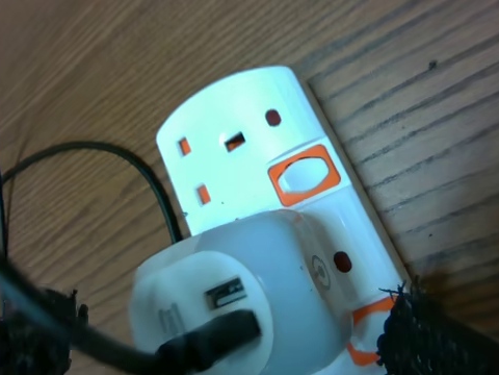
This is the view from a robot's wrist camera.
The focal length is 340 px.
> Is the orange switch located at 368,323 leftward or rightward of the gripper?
Right, no doubt.
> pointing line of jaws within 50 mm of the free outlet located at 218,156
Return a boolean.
True
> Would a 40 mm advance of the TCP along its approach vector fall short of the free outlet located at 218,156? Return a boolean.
True
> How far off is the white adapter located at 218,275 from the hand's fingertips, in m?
The white adapter located at 218,275 is 0.012 m away.
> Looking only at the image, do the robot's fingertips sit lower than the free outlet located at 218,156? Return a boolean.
True.
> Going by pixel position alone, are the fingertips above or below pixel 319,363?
The fingertips appear above pixel 319,363 in the camera image.
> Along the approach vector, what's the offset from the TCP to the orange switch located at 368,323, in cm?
Still 0.5 cm.
